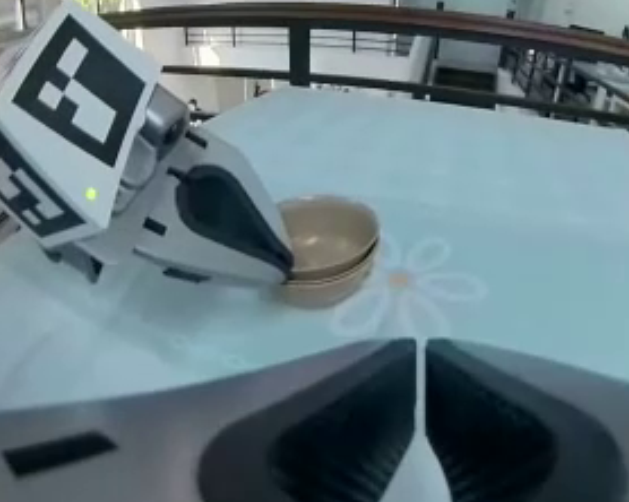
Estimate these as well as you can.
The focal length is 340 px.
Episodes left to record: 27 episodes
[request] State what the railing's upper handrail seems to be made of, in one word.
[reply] Wood
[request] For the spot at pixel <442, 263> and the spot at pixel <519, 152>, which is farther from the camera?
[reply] spot at pixel <519, 152>
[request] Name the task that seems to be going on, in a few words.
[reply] Stacking or unstacking bowls
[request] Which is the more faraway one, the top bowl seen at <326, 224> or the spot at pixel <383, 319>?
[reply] top bowl seen at <326, 224>
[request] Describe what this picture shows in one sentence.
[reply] A gripper with black-and-white square markers on it reaches to two nested beige bowls on a pale blue surface with a flower design, while another gripper's jaws show at the bottom and a railing stands behind.
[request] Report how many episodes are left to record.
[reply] There are 27 episodes left to record.
